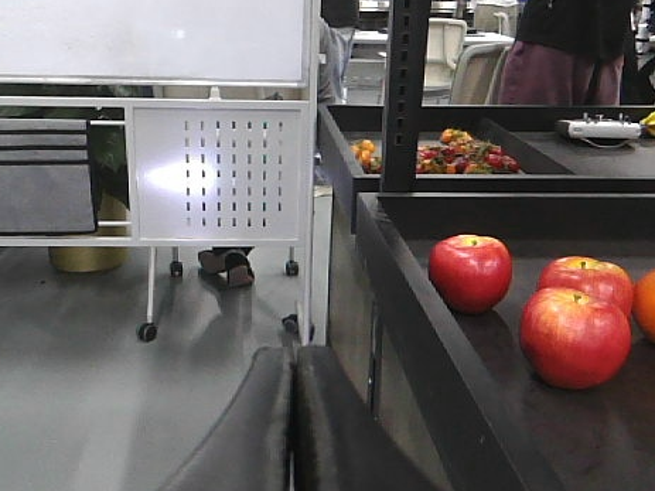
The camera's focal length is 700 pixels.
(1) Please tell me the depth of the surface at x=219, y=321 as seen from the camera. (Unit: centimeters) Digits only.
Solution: 221.6
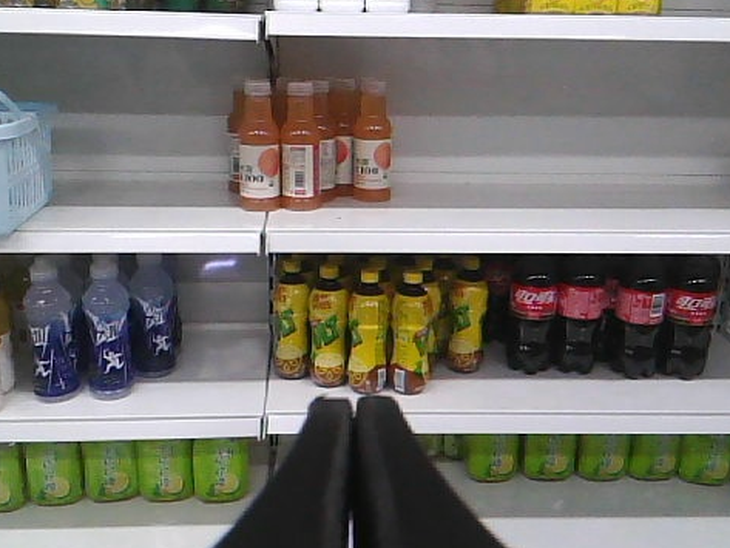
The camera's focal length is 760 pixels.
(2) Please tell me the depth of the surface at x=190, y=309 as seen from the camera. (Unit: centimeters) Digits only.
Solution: 148.2
